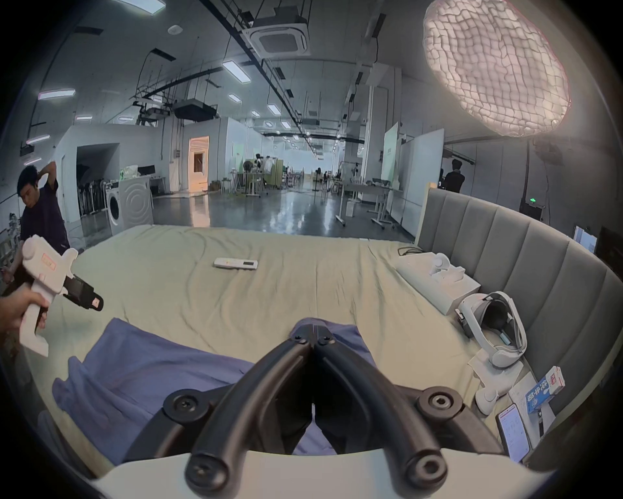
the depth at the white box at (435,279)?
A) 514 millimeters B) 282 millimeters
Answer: A)
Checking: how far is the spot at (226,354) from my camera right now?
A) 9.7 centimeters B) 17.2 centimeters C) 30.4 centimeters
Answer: C)
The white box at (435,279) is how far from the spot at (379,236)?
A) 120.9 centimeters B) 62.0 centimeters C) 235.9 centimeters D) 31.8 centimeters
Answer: C)
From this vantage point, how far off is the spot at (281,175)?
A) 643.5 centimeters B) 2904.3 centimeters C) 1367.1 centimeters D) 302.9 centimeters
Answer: A)
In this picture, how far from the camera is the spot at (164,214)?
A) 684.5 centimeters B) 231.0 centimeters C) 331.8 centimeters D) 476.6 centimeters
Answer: C)
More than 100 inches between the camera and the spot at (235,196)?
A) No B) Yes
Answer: B)
